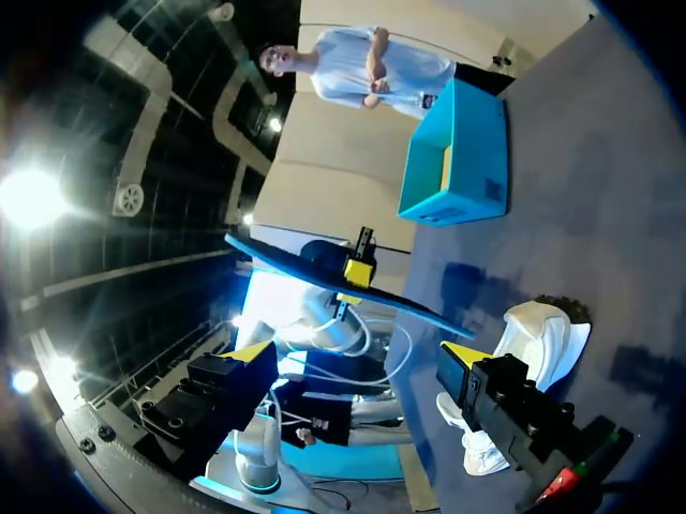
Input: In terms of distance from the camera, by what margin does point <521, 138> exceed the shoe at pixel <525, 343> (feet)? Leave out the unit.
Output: 0.3
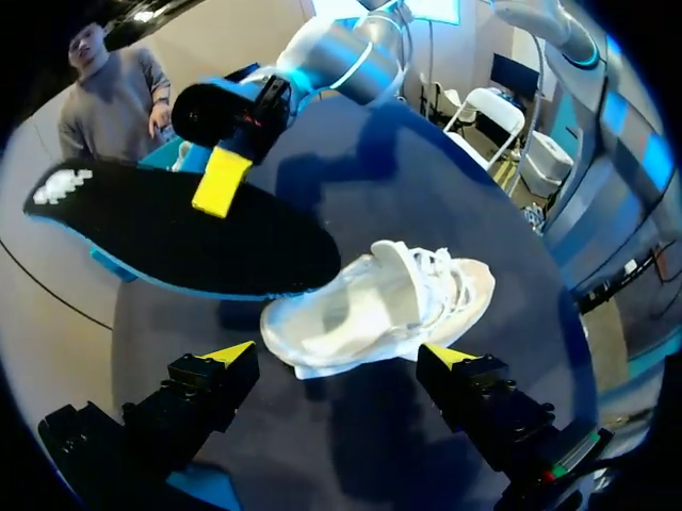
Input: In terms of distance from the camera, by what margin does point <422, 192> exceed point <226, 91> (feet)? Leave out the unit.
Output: 0.9
